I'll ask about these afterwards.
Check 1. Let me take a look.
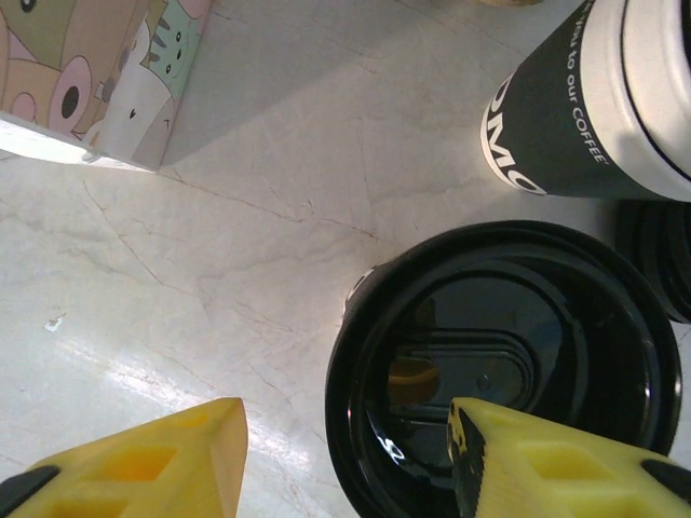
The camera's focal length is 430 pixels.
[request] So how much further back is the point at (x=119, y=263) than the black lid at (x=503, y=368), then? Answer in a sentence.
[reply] My estimate is 87 millimetres.
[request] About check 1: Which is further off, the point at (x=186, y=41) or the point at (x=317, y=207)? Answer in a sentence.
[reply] It's the point at (x=317, y=207).
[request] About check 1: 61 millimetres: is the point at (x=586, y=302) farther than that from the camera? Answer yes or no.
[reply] yes
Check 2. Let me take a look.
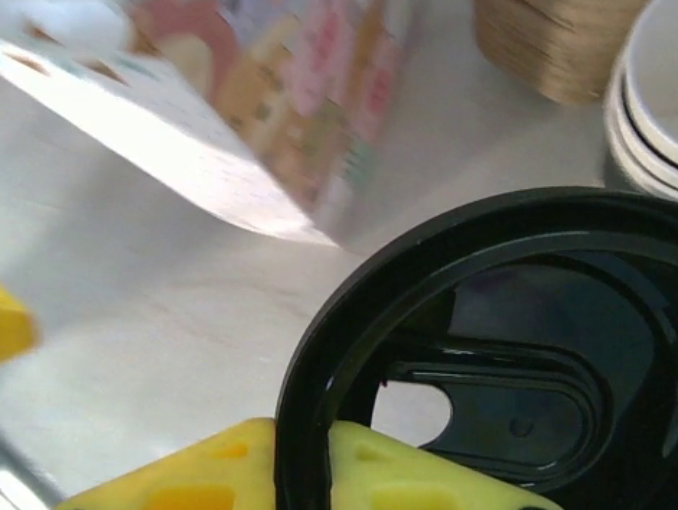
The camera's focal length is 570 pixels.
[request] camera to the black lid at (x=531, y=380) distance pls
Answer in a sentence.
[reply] That's 110 millimetres.
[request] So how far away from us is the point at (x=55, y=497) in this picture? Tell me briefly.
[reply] Close to 393 millimetres.
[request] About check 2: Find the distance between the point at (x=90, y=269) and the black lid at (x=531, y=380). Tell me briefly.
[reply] Roughly 394 millimetres in a straight line.
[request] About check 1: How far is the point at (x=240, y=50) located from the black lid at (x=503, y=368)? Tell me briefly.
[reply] About 182 millimetres, straight-line.
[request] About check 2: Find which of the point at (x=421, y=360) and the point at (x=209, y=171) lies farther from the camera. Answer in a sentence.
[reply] It would be the point at (x=209, y=171).
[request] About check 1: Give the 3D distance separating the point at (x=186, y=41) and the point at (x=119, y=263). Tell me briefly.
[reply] 106 millimetres or so.
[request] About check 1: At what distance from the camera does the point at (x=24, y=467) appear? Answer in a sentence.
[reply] It's roughly 207 millimetres from the lens.
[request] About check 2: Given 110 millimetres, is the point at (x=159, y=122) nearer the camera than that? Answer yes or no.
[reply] no
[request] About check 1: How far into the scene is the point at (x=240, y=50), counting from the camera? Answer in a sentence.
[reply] I'd say 202 millimetres.
